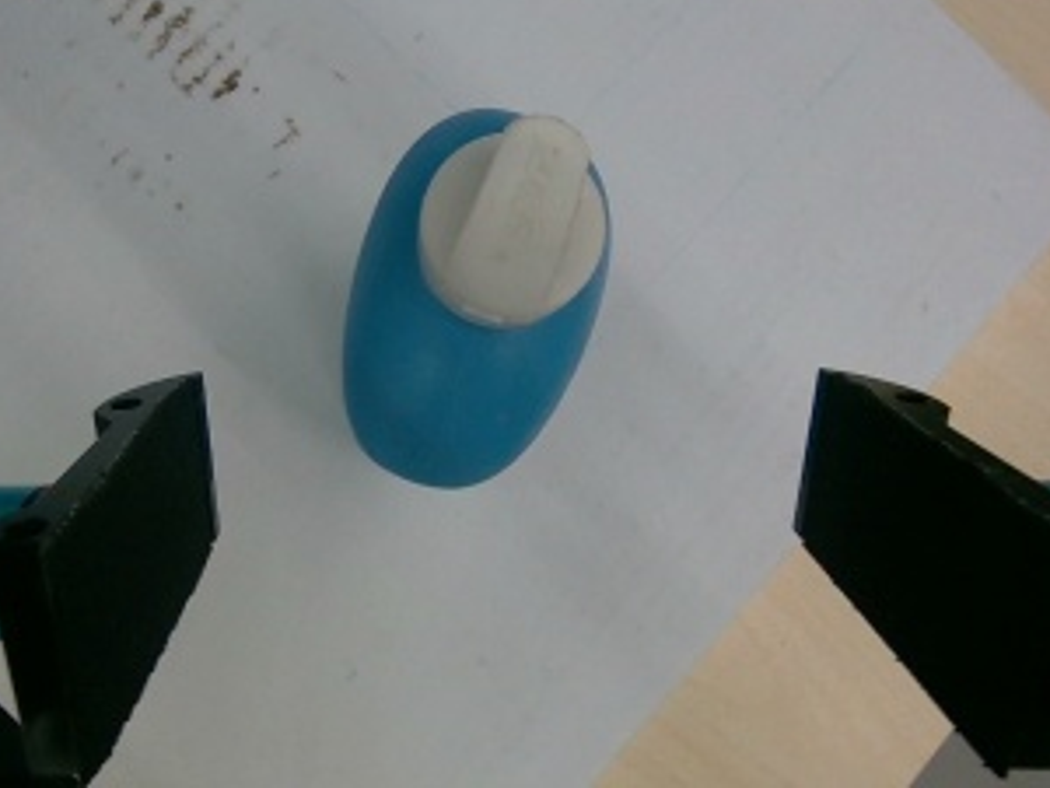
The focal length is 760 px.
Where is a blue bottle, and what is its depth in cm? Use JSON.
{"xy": [481, 271], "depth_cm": 12.7}
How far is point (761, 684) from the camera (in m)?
0.319
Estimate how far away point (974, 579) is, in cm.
7.3
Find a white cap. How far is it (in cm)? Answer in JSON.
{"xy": [512, 204], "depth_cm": 12.3}
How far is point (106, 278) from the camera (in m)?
0.312
